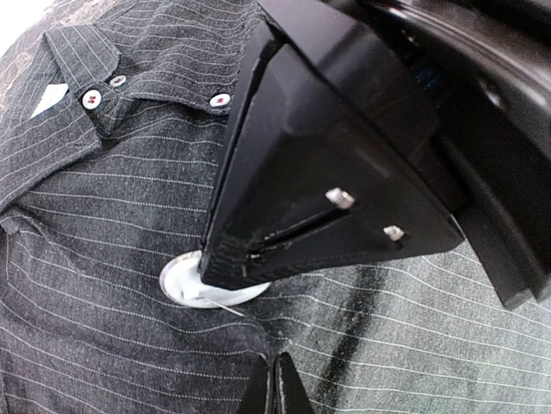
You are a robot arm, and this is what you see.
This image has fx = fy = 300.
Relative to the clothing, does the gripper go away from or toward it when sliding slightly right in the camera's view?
away from
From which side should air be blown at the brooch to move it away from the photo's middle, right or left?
right
